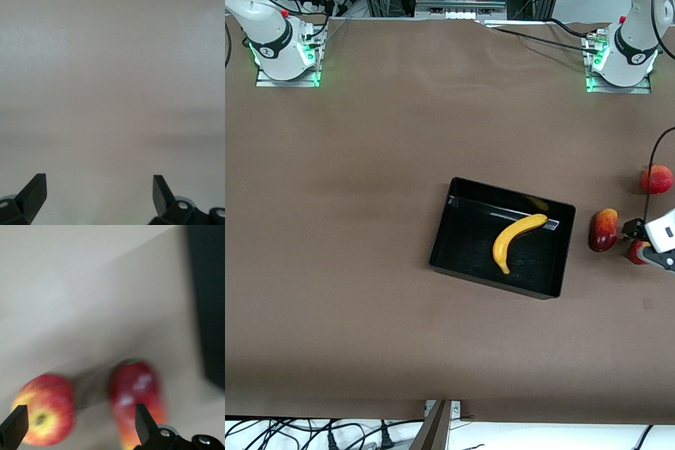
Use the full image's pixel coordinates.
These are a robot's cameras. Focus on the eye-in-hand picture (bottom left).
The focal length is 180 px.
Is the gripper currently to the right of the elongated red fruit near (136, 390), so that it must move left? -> No
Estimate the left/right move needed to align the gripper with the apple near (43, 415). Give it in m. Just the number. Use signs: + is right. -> -0.040
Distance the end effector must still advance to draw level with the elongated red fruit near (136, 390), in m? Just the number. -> 0.032
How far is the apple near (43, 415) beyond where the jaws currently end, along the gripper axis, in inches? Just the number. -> 0.6
